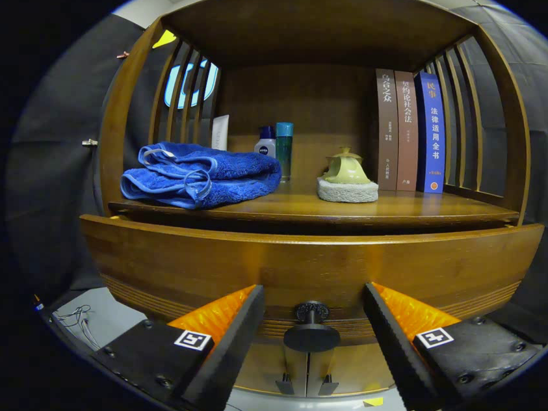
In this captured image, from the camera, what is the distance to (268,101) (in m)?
0.488

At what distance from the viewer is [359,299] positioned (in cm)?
13.3

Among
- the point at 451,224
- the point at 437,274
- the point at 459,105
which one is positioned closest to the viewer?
the point at 437,274

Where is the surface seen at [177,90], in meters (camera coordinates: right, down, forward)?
(-0.204, -0.250, 0.327)

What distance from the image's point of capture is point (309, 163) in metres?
0.502

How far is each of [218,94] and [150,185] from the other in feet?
1.408

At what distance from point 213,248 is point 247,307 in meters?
0.056

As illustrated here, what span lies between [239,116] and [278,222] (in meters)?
0.444

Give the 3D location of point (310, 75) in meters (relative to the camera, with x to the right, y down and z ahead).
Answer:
(0.076, -0.388, 0.453)

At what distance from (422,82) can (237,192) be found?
38.9cm

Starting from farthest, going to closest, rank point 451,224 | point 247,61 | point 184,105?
point 247,61 > point 184,105 > point 451,224

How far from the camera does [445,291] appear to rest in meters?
0.120

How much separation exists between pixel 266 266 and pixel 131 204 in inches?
7.63

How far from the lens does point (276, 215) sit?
185mm

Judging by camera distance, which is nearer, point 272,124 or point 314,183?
point 314,183

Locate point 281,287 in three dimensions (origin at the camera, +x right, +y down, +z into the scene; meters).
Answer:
(0.003, 0.067, 0.142)

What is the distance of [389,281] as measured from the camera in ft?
0.421

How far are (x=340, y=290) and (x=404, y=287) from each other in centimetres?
5.0

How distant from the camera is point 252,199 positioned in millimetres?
258

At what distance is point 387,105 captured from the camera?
29.7cm

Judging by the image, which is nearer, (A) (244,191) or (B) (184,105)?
(A) (244,191)

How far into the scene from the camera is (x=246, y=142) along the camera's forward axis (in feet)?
1.710

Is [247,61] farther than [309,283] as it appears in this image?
Yes
